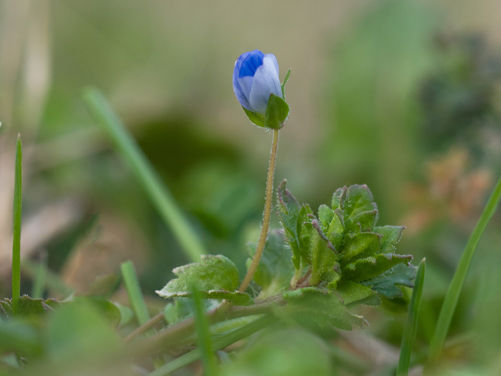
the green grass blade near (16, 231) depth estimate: 3.8 inches.
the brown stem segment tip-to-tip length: 0.9 inches.
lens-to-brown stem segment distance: 3.8 inches.
